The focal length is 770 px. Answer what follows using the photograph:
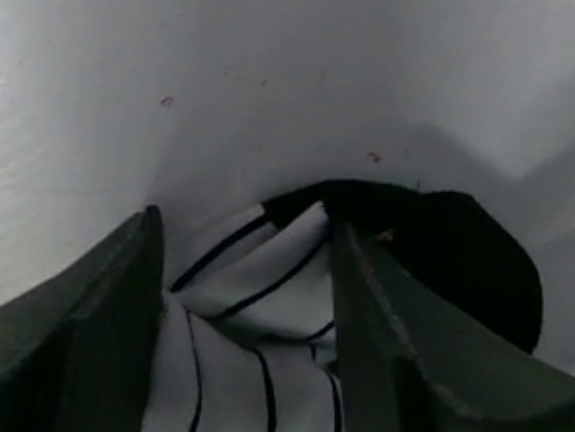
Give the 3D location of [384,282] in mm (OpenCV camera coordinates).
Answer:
(13, 9, 108)

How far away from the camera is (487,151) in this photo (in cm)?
15.9

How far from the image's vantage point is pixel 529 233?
0.176 m

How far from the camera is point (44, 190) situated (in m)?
0.143

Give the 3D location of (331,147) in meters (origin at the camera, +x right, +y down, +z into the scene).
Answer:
(0.009, -0.014, 0.150)

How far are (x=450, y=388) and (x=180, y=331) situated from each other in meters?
0.081

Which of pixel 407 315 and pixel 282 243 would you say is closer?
pixel 407 315

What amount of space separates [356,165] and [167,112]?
0.040 metres

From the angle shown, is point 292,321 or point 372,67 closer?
point 372,67

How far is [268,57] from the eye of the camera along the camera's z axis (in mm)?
135

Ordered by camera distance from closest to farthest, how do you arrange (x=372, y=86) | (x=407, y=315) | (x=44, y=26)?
(x=407, y=315) < (x=44, y=26) < (x=372, y=86)

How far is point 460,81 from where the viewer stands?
0.146 m

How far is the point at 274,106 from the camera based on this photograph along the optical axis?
0.141m

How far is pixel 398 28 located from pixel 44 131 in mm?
66

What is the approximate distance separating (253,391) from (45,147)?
0.061m

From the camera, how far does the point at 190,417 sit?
0.141 m

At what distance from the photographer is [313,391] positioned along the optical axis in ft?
0.527

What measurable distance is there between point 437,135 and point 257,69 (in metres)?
0.041

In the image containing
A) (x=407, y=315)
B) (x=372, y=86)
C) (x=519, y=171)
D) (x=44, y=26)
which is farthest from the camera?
(x=519, y=171)

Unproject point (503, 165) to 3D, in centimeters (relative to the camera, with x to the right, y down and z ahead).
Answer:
(4.6, -1.1, 16.2)

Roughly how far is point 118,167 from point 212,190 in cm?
1.9

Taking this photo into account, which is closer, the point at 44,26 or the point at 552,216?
the point at 44,26

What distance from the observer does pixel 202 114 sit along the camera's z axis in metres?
0.139
